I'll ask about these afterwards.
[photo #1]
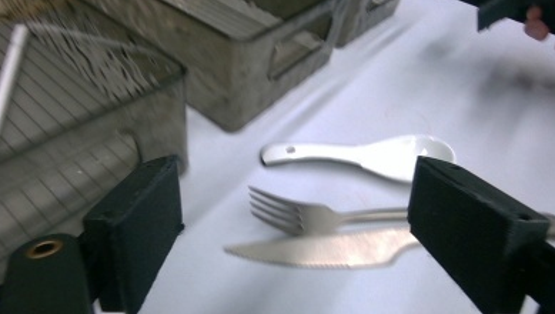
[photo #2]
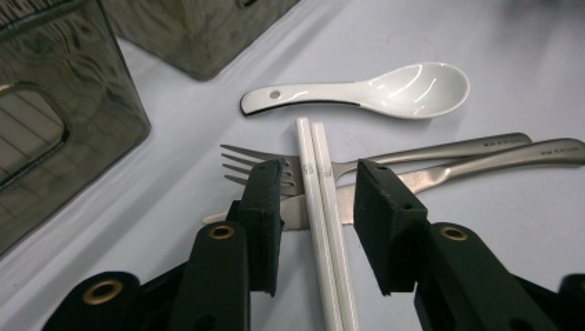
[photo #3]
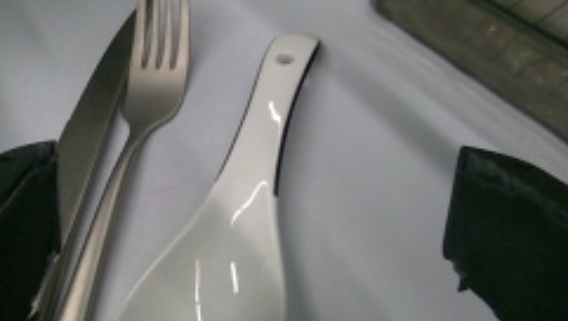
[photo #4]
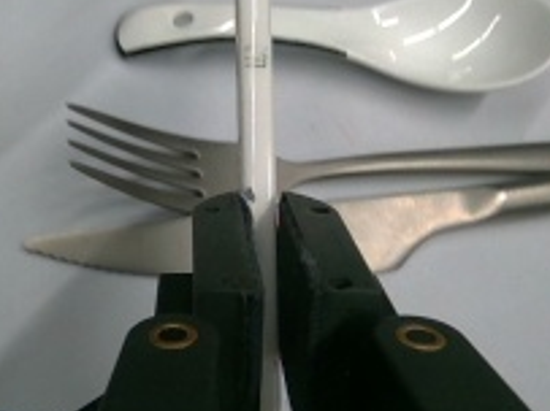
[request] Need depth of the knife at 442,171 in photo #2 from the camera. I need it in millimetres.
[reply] 168
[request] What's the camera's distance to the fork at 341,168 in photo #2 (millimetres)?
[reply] 164
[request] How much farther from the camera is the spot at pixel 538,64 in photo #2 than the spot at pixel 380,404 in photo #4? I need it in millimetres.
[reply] 164
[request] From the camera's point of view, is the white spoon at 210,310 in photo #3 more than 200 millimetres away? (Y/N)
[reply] N
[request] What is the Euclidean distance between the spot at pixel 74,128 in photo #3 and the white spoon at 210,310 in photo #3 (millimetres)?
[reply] 87
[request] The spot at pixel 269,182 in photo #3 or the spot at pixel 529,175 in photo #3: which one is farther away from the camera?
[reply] spot at pixel 269,182 in photo #3
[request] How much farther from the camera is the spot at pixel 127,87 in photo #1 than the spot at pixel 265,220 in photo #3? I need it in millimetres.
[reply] 59
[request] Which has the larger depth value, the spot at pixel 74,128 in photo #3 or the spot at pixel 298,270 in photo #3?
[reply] spot at pixel 74,128 in photo #3
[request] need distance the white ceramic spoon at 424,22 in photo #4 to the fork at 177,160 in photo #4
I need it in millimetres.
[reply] 96
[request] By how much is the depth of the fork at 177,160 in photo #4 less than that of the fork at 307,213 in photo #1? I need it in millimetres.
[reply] 39
